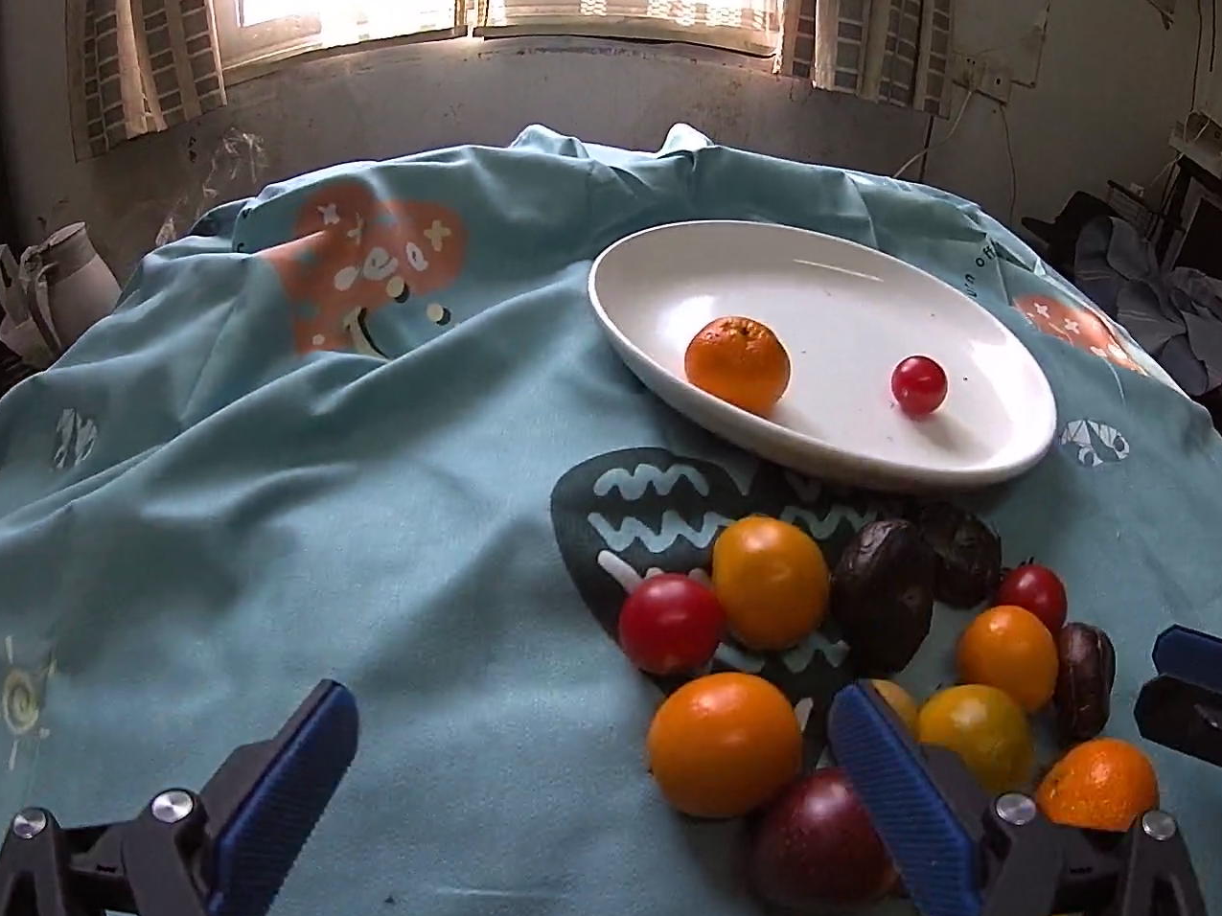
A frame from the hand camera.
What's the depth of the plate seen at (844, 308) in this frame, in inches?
Approx. 13.0 in.

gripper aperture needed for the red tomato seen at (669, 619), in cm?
Approx. 3.0 cm.

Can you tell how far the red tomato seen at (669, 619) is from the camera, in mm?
Approx. 161 mm.

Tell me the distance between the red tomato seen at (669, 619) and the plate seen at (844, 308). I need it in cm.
Approx. 27.0 cm.

